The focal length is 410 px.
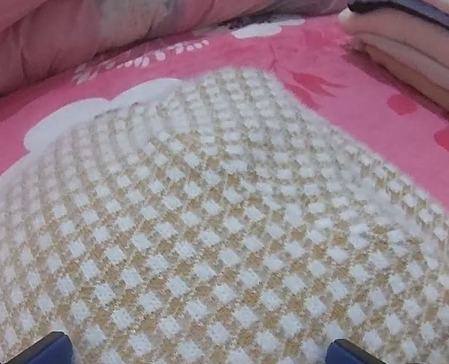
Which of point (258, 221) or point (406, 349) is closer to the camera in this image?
point (406, 349)

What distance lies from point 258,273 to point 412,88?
42.6 cm

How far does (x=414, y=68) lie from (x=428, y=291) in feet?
1.26

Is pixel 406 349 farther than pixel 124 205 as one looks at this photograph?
No

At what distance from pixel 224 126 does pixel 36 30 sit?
41.8 cm

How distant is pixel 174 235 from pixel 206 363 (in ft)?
0.20

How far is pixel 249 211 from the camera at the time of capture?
188mm

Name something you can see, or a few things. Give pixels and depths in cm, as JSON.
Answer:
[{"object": "folded checked garment", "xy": [253, 259], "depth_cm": 16.7}]

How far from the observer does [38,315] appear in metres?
0.15

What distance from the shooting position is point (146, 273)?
0.16m

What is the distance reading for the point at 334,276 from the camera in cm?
16.2

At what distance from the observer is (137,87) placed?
49.1 cm

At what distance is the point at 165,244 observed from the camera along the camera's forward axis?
0.17 metres

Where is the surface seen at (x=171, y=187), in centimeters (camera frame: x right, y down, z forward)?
(-2.5, 0.3, 19.5)

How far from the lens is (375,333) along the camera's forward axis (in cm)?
14.6

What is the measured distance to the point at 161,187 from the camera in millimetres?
196

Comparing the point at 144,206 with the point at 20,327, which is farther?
the point at 144,206

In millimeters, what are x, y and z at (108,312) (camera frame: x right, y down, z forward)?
(-44, 49, 145)
